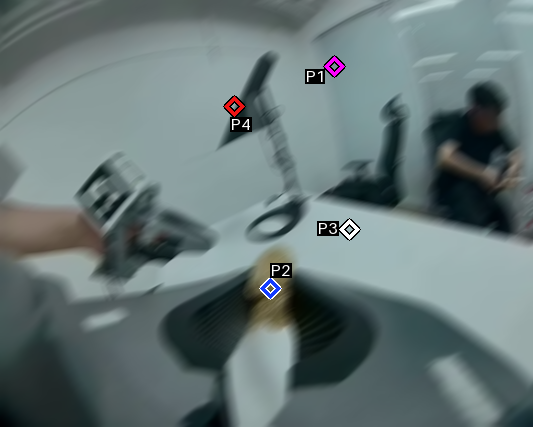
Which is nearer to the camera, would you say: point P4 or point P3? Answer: point P3
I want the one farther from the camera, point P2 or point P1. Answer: point P1
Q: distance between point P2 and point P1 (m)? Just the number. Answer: 2.42
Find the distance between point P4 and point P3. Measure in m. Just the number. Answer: 1.54
